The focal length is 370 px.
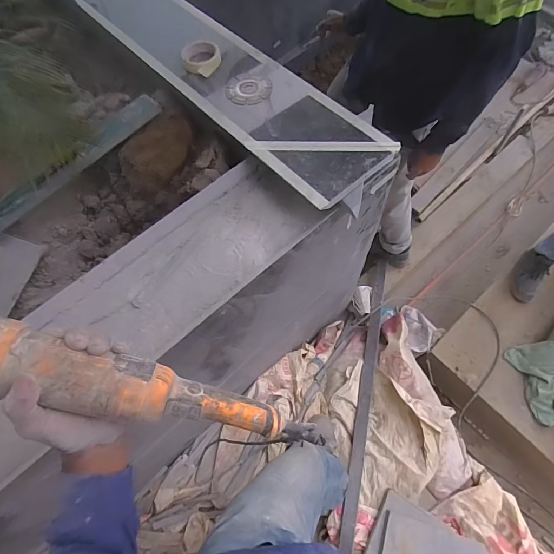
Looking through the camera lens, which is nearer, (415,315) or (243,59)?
(243,59)

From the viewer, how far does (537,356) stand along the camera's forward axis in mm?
1487

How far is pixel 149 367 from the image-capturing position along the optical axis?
0.378 metres

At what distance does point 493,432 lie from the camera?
153.4cm

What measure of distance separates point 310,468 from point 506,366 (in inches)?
46.93

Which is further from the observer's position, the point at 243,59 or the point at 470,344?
the point at 470,344

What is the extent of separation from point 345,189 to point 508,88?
5.751ft

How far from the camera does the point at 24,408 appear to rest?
0.327m

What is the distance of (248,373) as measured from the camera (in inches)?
45.76

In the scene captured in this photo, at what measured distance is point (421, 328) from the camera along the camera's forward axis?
1.660 meters

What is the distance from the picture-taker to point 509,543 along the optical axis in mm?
1175

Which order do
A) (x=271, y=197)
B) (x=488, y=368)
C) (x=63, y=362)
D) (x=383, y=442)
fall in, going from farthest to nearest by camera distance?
(x=488, y=368), (x=383, y=442), (x=271, y=197), (x=63, y=362)

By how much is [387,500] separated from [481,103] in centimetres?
115.7

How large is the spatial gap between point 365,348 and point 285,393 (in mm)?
372

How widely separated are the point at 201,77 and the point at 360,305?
1038 millimetres

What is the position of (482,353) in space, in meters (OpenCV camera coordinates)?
(0.861, 0.319, 1.554)

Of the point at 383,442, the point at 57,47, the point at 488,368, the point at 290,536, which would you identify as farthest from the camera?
the point at 488,368

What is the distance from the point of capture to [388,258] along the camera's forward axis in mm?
1607

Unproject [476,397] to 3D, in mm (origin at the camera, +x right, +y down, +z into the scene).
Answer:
(825, 499, 1530)

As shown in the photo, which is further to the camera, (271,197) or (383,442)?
(383,442)

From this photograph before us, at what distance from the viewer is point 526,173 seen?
1838mm

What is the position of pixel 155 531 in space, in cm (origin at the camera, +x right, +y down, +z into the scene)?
(-37.9, 79.5, 115.7)

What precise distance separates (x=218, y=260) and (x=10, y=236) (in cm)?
45.4
